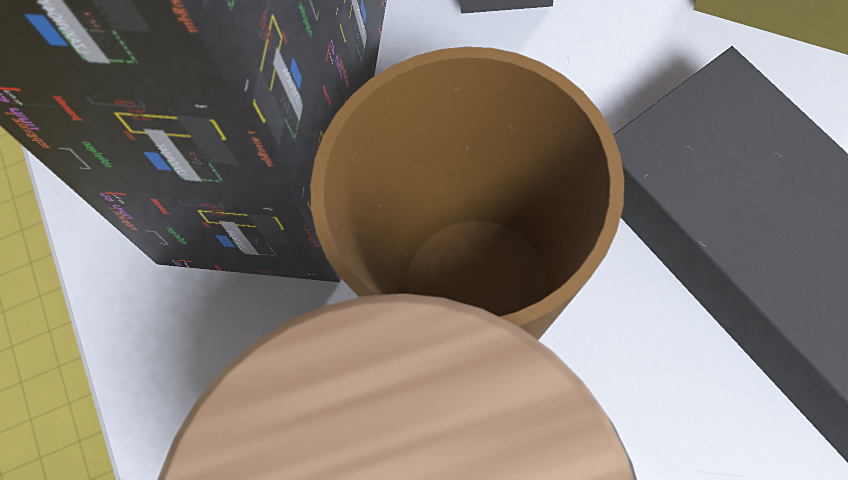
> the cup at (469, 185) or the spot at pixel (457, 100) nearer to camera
the spot at pixel (457, 100)
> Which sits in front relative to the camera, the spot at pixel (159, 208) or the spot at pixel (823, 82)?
the spot at pixel (159, 208)
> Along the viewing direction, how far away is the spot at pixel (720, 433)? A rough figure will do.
261mm
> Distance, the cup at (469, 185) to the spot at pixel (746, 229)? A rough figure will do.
78mm
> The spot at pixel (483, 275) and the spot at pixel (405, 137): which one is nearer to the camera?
the spot at pixel (405, 137)
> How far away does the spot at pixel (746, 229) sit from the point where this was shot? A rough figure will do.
249mm
